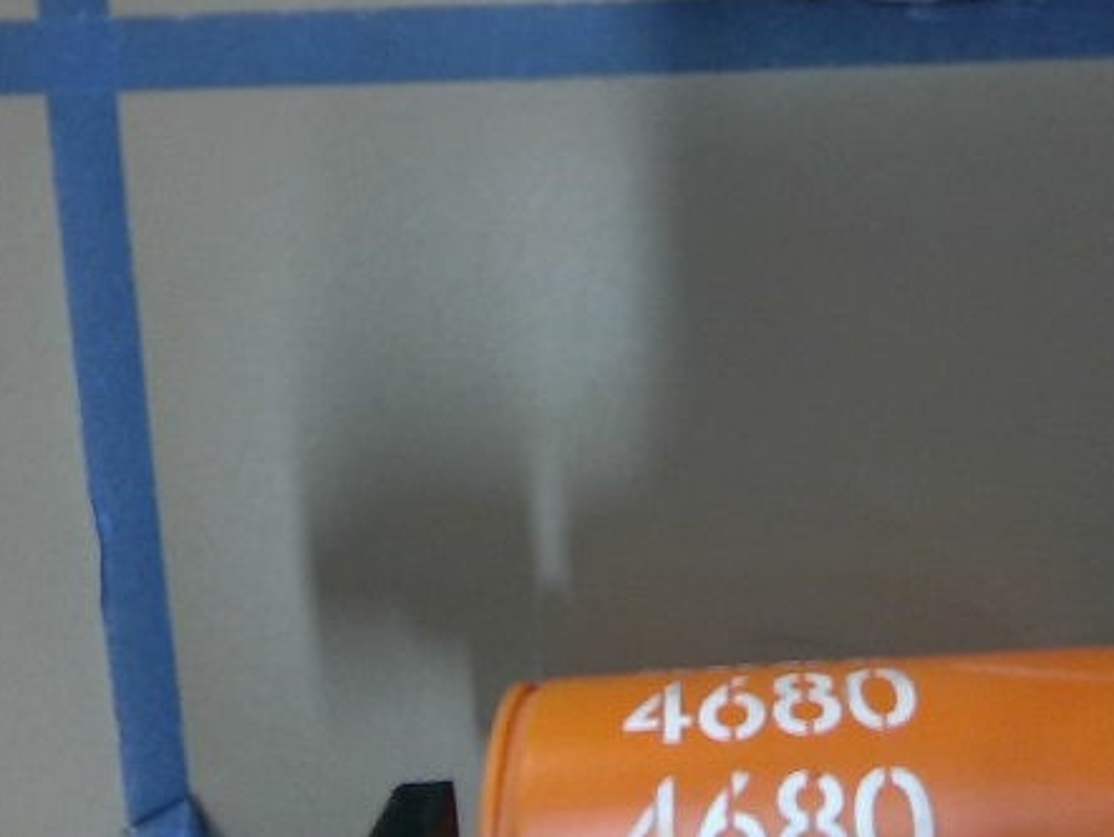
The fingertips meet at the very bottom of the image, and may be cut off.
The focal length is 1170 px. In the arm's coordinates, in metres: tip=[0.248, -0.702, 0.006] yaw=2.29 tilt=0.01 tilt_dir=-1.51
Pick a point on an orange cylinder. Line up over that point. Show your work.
Orange cylinder: at (832, 835)
Spot straight below the gripper: (805, 801)
Gap right in the picture: about 0.001 m
Gap up in the picture: about 0.012 m (measured parallel to the ground, though from here the point appears below the landing spot)
Picture right, in the arm's axes = (cos(yaw), sin(yaw)) = (cos(2.29), sin(2.29)) = (-0.659, 0.752)
Picture up, in the arm's axes = (-sin(yaw), cos(yaw)) = (-0.752, -0.659)
Move = gap right * picture right + gap up * picture up = 0.001 * (-0.659, 0.752) + 0.012 * (-0.752, -0.659) = (-0.010, -0.007) m
New position = tip + move = (0.248, -0.702) + (-0.010, -0.007) = (0.238, -0.709) m
Distance to move = sqrt((-0.010)^2 + (-0.007)^2) = 0.012 m
Lined up already (within 0.02 m)? 0.012 < 0.02, so yes
